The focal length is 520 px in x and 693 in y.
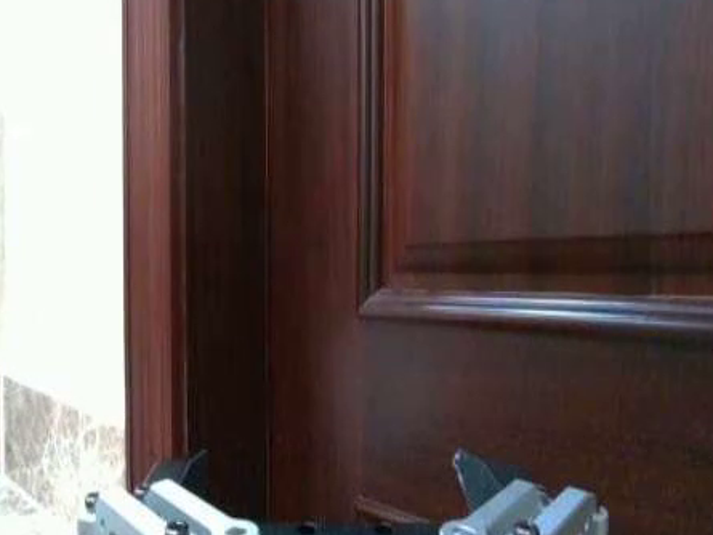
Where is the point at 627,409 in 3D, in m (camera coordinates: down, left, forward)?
(0.065, -0.165, 0.335)

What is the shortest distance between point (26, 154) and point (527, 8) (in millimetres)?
654

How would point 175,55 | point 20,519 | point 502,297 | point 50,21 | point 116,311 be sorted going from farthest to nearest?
1. point 50,21
2. point 20,519
3. point 116,311
4. point 175,55
5. point 502,297

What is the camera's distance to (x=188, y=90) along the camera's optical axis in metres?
0.463

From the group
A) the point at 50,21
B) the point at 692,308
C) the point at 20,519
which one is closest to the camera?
the point at 692,308

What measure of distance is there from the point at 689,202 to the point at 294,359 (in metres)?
0.322

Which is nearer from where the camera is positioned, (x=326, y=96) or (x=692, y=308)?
(x=692, y=308)

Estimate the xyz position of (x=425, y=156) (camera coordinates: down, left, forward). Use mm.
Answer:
(-66, -53, 421)

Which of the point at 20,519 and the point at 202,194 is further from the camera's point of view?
the point at 20,519

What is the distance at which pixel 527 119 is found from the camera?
374 mm

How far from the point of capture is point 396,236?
43.6 centimetres

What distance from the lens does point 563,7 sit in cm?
36.3

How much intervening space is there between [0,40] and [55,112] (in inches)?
8.53

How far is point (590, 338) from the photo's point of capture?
348 millimetres

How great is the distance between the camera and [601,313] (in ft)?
1.129

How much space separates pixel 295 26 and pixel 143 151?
17.0cm

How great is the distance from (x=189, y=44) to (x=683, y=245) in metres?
0.395

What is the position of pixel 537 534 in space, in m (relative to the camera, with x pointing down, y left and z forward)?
(0.050, -0.045, 0.135)

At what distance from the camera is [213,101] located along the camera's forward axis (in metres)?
0.483

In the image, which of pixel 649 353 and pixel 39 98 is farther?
pixel 39 98

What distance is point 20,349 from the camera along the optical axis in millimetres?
678

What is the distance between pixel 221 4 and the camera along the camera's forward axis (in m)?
0.491

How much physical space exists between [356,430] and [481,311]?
138 mm
